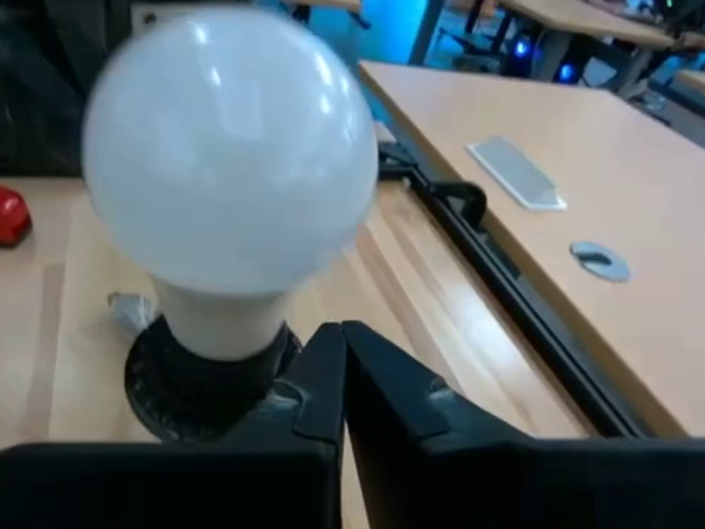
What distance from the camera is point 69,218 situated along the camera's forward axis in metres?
0.46

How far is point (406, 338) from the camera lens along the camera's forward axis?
45.8 centimetres

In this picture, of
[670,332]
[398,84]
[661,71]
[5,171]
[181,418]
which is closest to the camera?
[181,418]

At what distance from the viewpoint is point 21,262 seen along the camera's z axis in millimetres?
403

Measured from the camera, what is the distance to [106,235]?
45.5cm

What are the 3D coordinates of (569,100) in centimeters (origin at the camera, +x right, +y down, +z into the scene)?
(50.7, -38.7, 116.6)

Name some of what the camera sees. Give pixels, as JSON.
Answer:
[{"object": "socket", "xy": [212, 381]}]

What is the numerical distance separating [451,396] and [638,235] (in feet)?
2.50

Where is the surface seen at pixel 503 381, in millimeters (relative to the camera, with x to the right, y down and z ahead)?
(136, 106, 450)

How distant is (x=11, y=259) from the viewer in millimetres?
403

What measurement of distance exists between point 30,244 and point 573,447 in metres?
0.50

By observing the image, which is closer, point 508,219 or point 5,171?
point 5,171

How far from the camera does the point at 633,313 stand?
0.57 m

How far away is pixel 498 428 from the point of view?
6.5 centimetres

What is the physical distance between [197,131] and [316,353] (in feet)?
0.15

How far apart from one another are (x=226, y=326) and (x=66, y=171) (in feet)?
1.56

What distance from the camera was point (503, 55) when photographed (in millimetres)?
3410

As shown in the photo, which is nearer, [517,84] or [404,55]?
[517,84]
